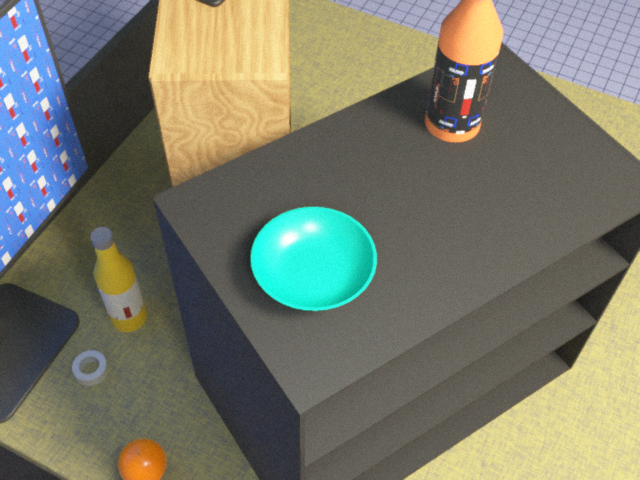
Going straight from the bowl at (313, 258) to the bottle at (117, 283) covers 0.465 metres.
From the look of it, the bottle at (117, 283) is 1.237 metres from the camera.
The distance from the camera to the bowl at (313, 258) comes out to 0.886 metres.
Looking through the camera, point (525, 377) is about 1.306 metres away.
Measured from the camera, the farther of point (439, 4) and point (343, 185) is point (439, 4).
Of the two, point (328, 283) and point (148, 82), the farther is point (148, 82).
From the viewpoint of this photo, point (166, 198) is 0.937 metres away.
